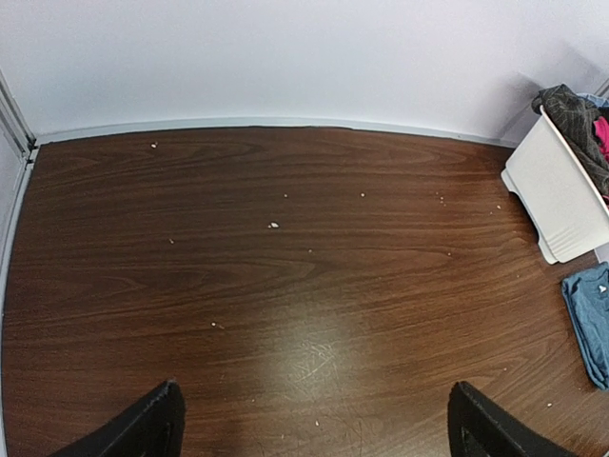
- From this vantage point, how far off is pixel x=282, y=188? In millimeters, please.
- 423 millimeters
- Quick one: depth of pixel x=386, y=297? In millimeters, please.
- 388 millimeters
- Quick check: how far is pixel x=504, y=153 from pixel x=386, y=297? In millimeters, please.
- 490 millimeters
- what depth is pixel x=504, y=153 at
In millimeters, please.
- 619 millimeters
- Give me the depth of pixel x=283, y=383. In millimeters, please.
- 313 millimeters
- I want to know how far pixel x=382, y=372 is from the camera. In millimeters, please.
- 342 millimeters
